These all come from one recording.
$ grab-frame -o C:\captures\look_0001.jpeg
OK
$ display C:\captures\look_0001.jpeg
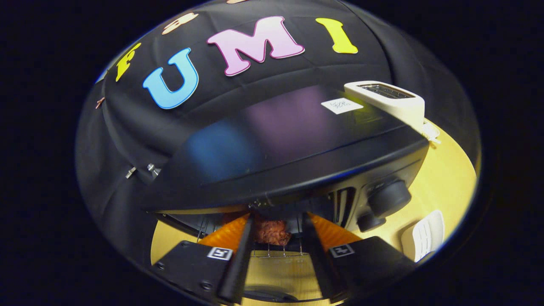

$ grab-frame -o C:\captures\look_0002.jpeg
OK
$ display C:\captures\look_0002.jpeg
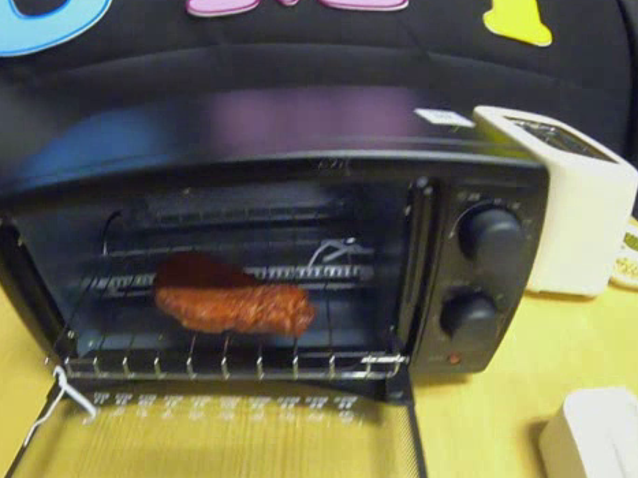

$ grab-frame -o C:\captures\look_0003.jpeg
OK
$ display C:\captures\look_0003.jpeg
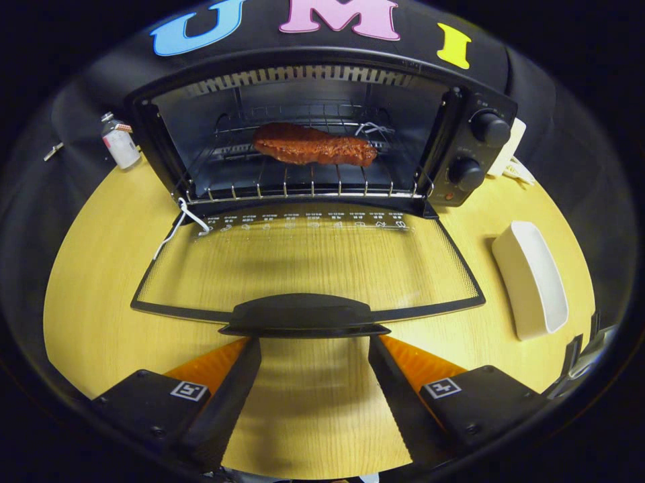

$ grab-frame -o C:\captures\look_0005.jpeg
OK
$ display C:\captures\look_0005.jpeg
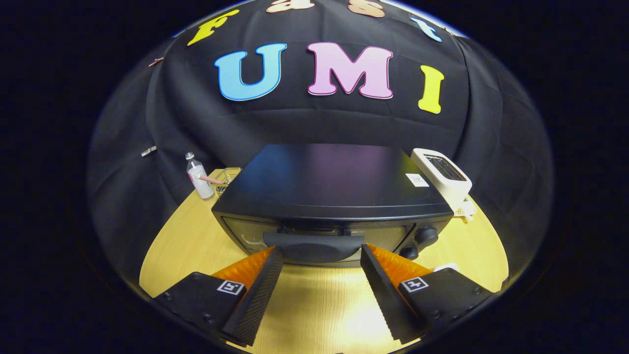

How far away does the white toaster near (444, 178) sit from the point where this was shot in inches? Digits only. 11.0
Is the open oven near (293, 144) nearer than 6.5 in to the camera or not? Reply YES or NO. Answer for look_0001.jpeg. YES
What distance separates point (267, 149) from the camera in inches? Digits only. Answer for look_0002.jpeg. 8.8
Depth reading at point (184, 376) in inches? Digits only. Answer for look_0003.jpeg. 2.8
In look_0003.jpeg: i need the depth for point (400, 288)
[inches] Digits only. 7.3
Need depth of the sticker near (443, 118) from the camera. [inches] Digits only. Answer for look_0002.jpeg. 11.2
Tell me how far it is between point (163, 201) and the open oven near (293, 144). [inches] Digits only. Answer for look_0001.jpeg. 5.9
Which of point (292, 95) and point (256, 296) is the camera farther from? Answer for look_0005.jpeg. point (292, 95)
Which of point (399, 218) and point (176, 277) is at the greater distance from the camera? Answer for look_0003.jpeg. point (399, 218)
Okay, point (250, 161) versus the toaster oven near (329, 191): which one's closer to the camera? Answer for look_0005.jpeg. toaster oven near (329, 191)
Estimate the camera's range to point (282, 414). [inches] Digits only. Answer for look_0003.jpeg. 4.6
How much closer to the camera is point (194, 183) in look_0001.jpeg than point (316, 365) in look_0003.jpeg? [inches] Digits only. 1.5
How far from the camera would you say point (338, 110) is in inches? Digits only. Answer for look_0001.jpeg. 4.4
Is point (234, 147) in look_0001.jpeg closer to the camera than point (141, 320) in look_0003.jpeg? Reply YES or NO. YES
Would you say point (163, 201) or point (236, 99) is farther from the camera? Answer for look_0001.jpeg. point (236, 99)
